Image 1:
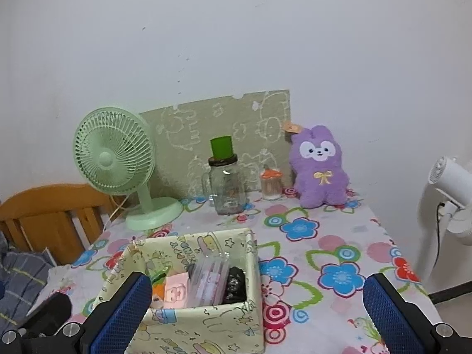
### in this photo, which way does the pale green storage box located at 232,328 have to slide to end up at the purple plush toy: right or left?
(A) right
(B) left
(A)

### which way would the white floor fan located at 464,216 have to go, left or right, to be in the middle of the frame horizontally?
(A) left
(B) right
(A)

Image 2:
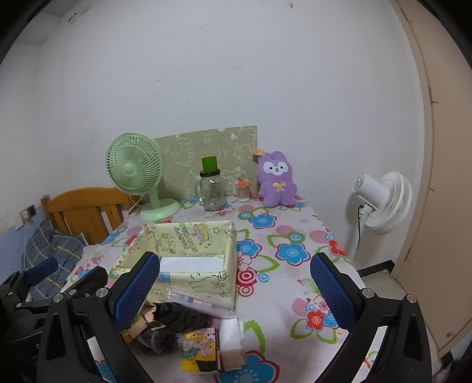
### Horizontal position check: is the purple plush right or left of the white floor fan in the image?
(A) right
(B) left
(B)

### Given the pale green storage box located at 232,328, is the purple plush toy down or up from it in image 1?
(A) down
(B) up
(B)

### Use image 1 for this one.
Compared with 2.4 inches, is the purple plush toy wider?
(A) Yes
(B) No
(A)

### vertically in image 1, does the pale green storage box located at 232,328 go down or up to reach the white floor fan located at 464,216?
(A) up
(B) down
(A)

